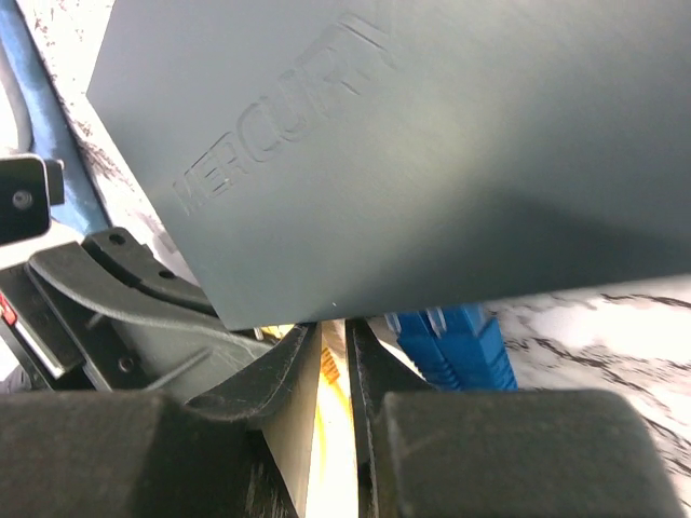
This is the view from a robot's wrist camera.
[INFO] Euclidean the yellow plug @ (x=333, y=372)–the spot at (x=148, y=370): 3.3 inches
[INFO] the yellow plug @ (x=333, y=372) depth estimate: 7.0 inches
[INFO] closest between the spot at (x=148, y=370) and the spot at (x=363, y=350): the spot at (x=363, y=350)
